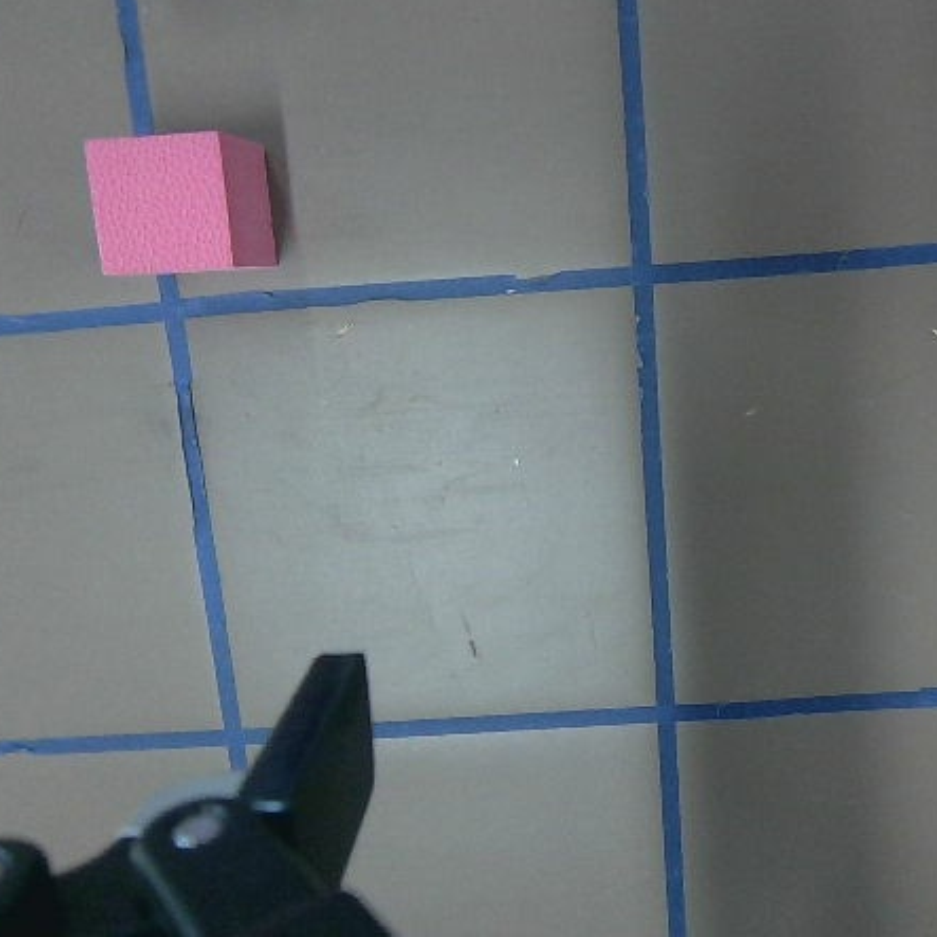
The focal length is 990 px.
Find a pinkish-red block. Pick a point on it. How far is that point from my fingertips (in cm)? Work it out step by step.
Where the fingertips would meet: at (666, 666), depth ≈ 15.9 cm
Pinkish-red block: at (180, 197), depth ≈ 43.6 cm
Forward = object depth - fingertip depth = 43.6 - 15.9 = 27.7 cm
Right of the fingertips ≈ -19.4 cm
Down from the fingertips ≈ -13.9 cm
Straight-line distance = √(forward² + right² + down²) = √(27.7² + (-19.4)² + (-13.9)²) = 36.6 cm
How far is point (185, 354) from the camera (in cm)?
50.9
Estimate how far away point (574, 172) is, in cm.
48.7
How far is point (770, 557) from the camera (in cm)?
52.3
